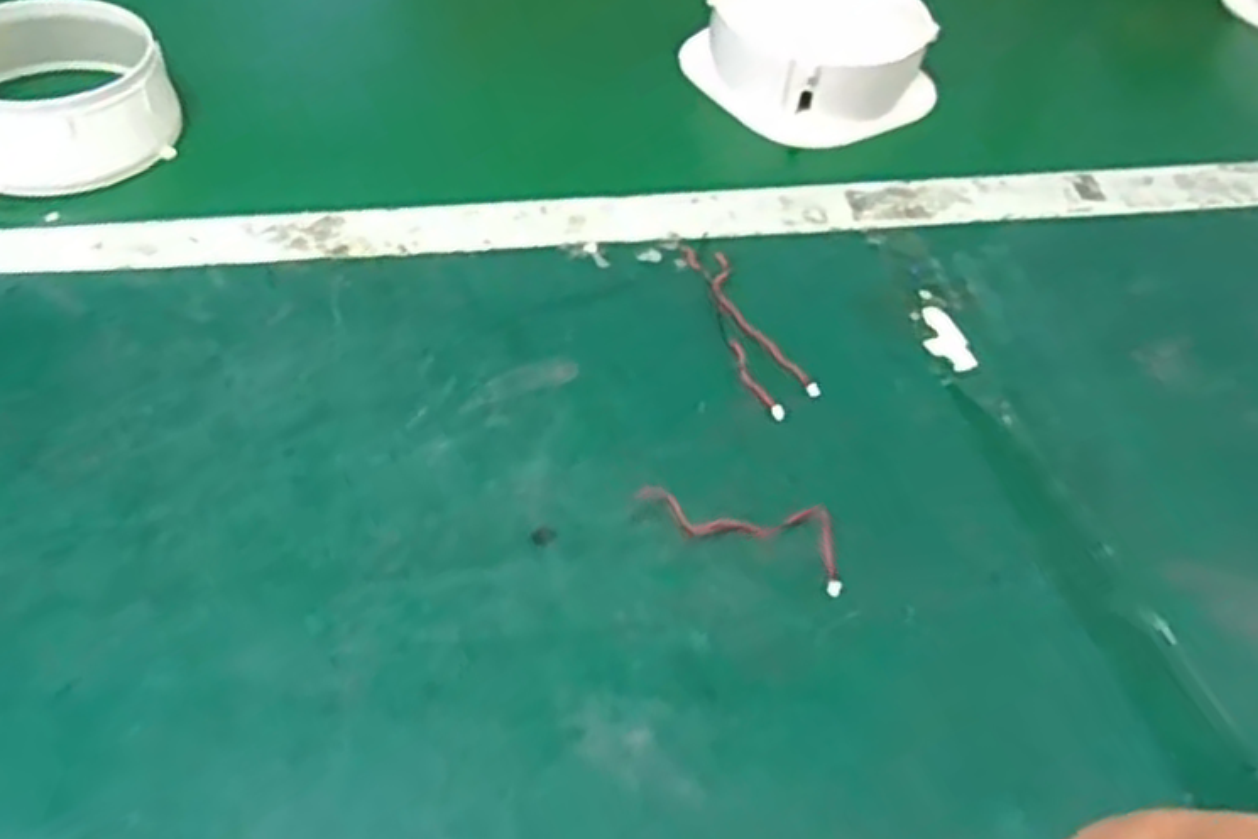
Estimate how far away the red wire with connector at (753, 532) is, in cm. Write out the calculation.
Opposite edges: (639, 492), (841, 576)
Physical size ≈ 8.6 cm
Size in pixels = √((841 - 639)² + (576 - 492)²) = 219 px
Focal length ≈ 1110 px
Distance from the camera = focal length · physical size / size in pixels = 1110 · 8.6 / 219 = 43.6 cm
